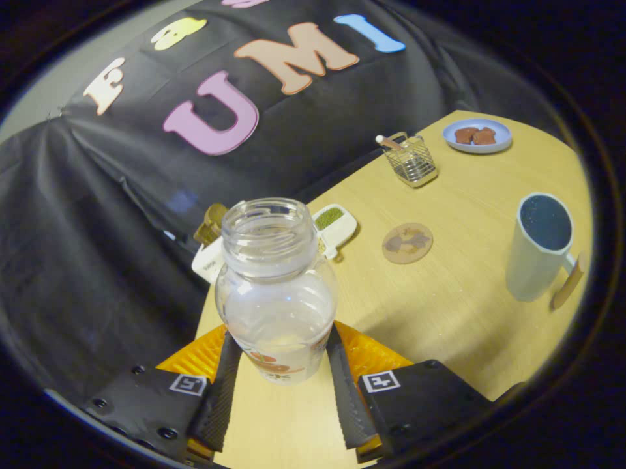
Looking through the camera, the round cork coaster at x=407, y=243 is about 31.8 cm away.
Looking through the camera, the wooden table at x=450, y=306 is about 20.6 cm away.
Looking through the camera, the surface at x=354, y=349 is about 10.3 cm away.
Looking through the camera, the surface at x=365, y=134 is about 64.2 cm away.
